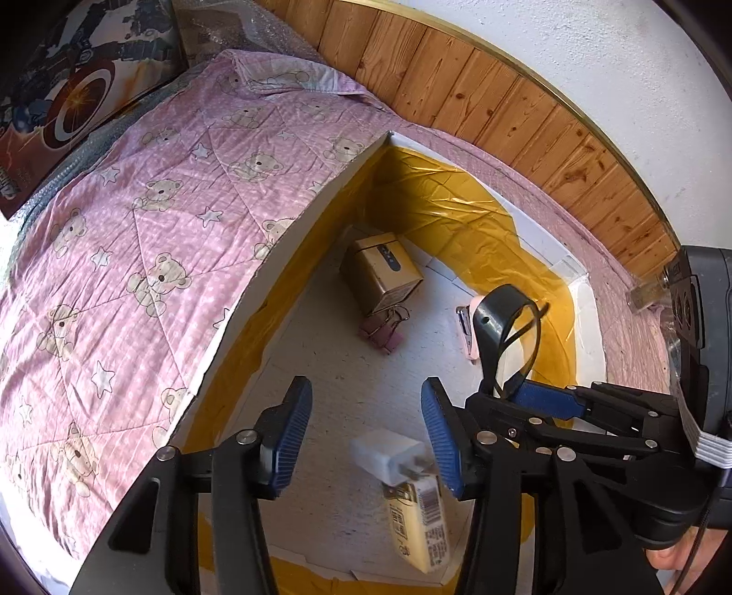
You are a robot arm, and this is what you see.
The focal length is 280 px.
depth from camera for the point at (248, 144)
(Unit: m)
0.306 metres.
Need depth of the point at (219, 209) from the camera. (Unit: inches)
9.9 inches.
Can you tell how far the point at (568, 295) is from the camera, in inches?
8.7 inches.
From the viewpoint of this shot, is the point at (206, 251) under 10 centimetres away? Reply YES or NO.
NO.
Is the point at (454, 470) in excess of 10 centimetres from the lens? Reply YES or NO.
NO.
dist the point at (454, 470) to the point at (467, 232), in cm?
21.5 centimetres.
